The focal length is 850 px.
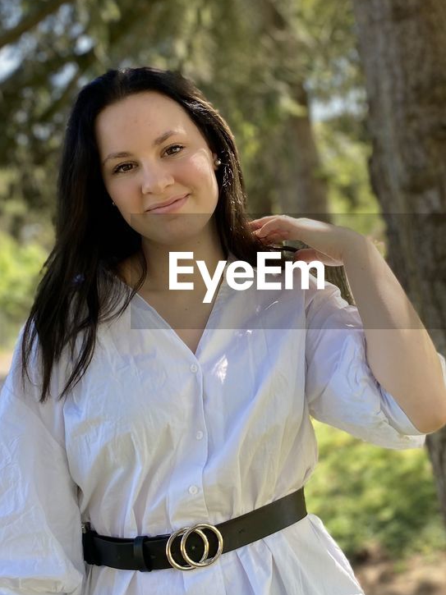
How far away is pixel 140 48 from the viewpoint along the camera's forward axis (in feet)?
13.7

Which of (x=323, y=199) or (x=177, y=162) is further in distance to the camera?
(x=323, y=199)

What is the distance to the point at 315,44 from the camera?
26.9 ft

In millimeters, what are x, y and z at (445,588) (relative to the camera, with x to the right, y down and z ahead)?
(956, 1249, 3664)

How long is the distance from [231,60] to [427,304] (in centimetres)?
285

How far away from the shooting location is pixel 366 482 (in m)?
5.46

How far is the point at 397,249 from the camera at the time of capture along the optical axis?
118 inches

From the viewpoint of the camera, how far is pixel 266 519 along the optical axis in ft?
4.97

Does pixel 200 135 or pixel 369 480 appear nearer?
pixel 200 135

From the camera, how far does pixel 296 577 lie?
1.51m

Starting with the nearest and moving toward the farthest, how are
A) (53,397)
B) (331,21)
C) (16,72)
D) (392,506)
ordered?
1. (53,397)
2. (16,72)
3. (392,506)
4. (331,21)

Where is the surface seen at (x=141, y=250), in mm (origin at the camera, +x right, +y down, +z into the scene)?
(-156, -91, 1645)

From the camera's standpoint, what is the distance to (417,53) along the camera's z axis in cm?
282

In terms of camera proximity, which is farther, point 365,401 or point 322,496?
point 322,496

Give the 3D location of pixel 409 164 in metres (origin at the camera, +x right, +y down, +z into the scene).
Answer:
(0.63, -0.45, 2.86)

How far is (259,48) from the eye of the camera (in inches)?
234

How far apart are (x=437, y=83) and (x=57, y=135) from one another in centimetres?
219

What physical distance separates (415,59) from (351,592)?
1.87 metres

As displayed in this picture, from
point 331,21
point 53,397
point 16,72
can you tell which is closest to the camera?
point 53,397

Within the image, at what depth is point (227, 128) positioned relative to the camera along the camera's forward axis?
1.68m

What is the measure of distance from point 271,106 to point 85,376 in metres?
5.10

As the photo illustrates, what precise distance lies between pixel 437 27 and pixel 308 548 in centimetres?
194

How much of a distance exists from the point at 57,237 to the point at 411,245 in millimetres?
1637
